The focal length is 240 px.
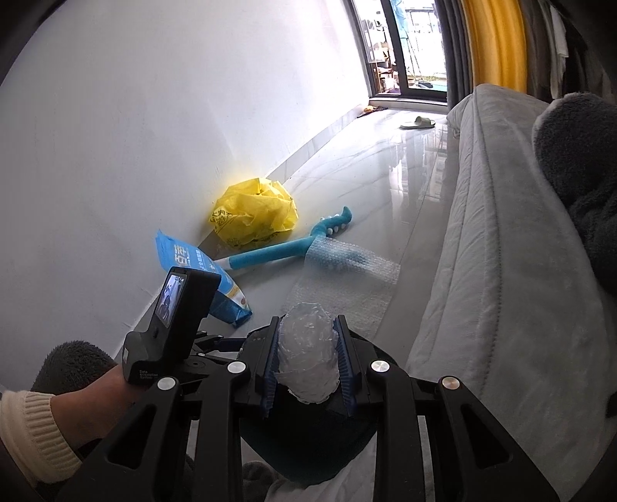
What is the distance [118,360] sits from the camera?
0.648 metres

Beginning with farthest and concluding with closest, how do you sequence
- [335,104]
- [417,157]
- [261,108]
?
1. [335,104]
2. [417,157]
3. [261,108]

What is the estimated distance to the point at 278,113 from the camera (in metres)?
1.008

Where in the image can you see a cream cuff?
(27,432)

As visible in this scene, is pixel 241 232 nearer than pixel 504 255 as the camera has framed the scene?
No

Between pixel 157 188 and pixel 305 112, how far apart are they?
3.007 feet

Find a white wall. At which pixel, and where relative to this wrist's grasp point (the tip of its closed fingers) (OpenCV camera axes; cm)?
[154,115], offset (-51.8, -51.9, 42.8)

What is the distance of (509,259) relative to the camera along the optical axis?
0.512 feet

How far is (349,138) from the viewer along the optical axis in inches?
53.83

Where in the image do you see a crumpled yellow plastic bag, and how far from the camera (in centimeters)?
(254, 216), 84.3 centimeters

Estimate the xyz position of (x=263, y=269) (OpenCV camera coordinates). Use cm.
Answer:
(-16.2, 3.4, 84.0)

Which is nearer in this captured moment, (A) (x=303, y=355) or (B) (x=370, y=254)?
(A) (x=303, y=355)

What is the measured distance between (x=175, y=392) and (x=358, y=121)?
1882mm

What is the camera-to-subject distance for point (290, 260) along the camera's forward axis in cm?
83.3

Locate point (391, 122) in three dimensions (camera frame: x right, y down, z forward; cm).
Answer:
(58.4, -96.9, 139.8)

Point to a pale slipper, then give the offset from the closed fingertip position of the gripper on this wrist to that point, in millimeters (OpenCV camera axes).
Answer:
(418,122), offset (734, -954, 1142)

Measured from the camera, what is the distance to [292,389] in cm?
11.2

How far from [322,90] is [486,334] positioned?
154.3 centimetres

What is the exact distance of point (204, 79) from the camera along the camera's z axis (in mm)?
641

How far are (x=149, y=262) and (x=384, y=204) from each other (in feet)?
3.024

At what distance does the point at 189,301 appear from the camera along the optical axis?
0.547 feet
